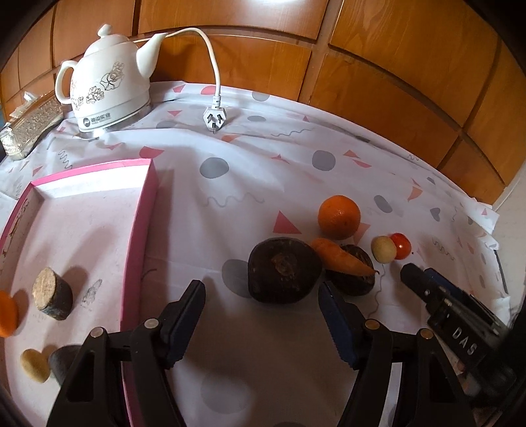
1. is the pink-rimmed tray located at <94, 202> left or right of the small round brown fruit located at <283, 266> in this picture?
left
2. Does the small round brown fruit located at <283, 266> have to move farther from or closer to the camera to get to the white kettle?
farther
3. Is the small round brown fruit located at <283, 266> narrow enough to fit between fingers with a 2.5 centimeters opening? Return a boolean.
false
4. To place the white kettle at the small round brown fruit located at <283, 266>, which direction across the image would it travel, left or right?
right
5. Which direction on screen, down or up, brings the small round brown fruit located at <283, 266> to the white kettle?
up
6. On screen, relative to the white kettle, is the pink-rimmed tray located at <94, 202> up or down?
down
